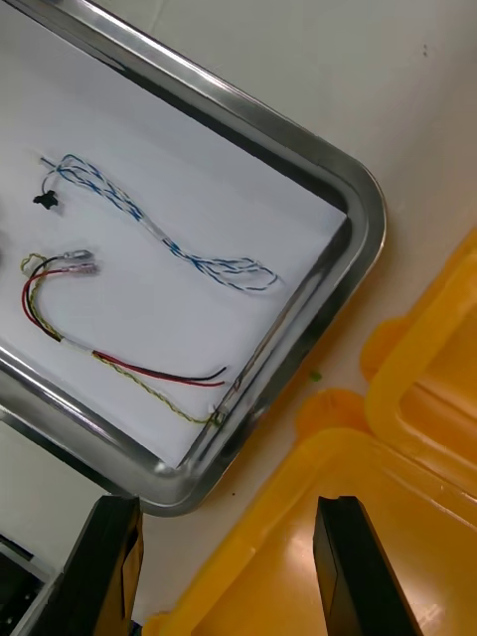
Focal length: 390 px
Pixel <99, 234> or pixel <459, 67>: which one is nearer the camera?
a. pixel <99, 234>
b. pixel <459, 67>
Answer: b.
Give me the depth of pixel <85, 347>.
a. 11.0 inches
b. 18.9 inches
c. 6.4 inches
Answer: a.
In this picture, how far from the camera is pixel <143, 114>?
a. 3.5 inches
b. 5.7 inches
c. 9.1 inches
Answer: c.
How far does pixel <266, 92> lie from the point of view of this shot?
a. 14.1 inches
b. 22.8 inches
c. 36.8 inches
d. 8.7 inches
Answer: d.
